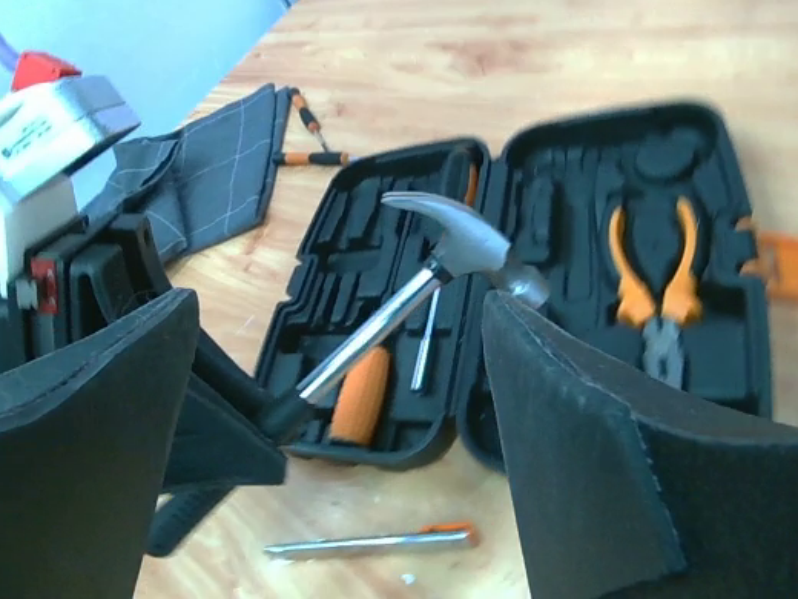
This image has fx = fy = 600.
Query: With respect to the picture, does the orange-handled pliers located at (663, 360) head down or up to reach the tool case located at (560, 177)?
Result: up
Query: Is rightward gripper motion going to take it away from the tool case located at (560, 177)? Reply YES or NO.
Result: NO
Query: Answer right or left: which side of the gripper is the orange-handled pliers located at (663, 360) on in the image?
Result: right
